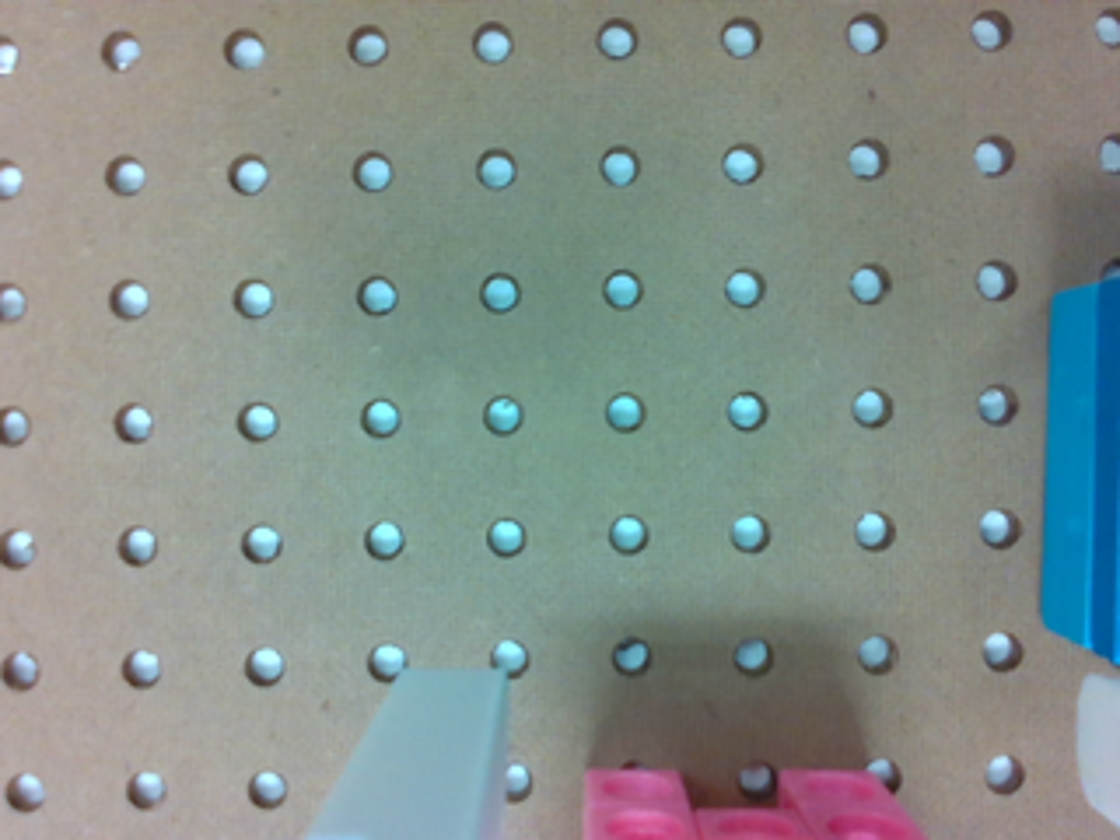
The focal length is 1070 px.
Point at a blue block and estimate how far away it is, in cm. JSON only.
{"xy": [1086, 470], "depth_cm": 20.3}
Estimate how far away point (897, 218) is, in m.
0.22
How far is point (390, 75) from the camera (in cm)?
22.0
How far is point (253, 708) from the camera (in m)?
0.22
